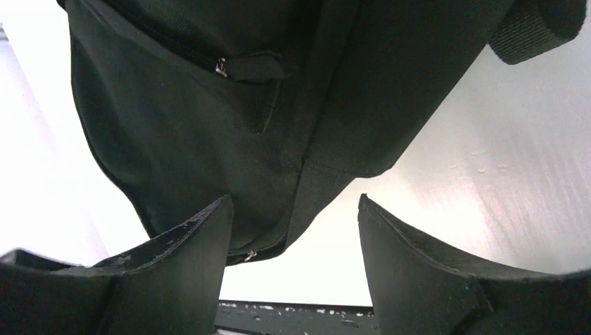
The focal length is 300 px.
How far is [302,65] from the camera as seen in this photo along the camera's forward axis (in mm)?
143

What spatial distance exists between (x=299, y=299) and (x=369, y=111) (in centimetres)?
24.9

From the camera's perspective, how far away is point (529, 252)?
0.578 ft

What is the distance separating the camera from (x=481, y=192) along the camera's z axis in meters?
0.18

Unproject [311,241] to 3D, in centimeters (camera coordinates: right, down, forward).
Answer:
(1.3, 6.9, 28.5)

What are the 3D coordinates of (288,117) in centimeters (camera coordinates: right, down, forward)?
(-0.5, -2.7, 16.3)

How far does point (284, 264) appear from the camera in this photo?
32.1cm

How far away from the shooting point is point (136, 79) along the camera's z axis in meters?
0.26

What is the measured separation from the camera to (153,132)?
10.45 inches

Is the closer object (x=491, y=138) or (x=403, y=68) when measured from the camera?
(x=403, y=68)

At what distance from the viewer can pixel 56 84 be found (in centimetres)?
57.6

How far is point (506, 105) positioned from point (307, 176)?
11.5cm

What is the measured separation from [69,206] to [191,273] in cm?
85.2

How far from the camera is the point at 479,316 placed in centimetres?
5.5

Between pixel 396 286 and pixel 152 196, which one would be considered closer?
pixel 396 286

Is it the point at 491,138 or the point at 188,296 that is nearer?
the point at 188,296

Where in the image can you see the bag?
[230,118]

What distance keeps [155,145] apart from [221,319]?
31.0cm
